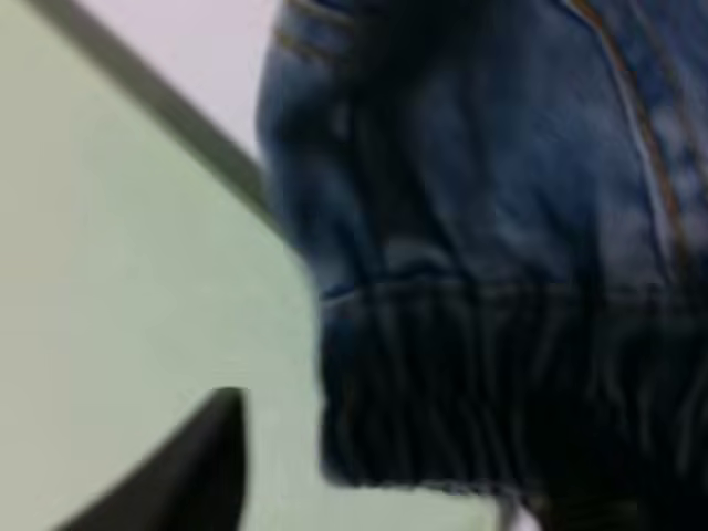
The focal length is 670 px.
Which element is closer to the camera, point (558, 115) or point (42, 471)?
point (558, 115)

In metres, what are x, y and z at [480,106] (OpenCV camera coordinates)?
(0.033, -0.041, 0.177)

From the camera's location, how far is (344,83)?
0.615ft

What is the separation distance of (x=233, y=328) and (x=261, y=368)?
0.015 m

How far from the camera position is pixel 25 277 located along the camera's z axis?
22.9 centimetres

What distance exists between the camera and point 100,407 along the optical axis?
0.736 ft

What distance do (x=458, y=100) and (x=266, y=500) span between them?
130 millimetres

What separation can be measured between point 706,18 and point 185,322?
16.1 cm

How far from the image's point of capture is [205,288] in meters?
0.206

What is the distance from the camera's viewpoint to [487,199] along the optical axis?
180mm

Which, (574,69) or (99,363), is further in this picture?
(99,363)

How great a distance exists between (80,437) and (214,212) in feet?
0.304

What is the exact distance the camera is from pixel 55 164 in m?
0.219

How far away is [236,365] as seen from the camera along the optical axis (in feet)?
0.671

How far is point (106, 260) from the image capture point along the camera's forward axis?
0.710 feet

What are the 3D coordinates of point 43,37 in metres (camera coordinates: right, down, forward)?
(-0.099, -0.072, 0.217)

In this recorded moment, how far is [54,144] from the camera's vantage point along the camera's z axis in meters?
0.218

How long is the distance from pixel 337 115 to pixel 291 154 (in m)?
0.017

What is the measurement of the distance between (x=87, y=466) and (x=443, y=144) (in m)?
0.159

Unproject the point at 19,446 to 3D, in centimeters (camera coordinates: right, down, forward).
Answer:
(-11.7, 6.4, 23.9)
